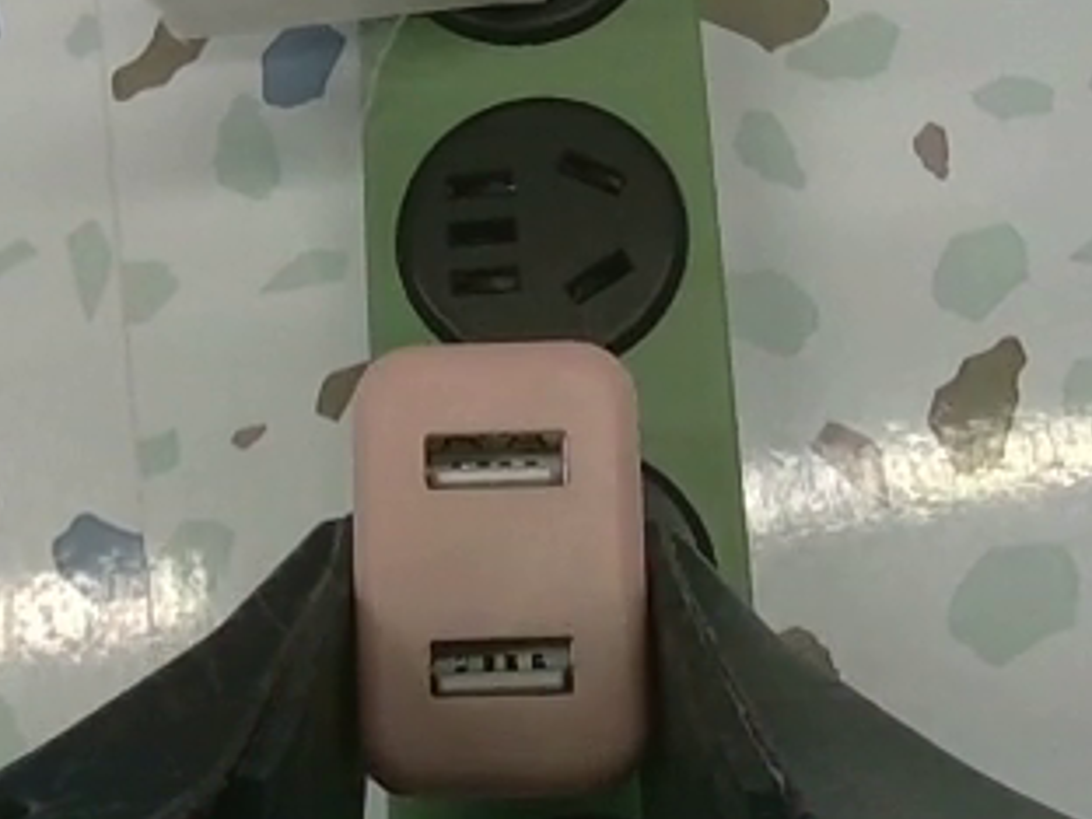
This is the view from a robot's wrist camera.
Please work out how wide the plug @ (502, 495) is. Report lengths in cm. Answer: Around 2.5 centimeters
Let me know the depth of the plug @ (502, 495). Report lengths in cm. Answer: Around 12.1 centimeters
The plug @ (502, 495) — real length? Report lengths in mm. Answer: Around 40 millimeters
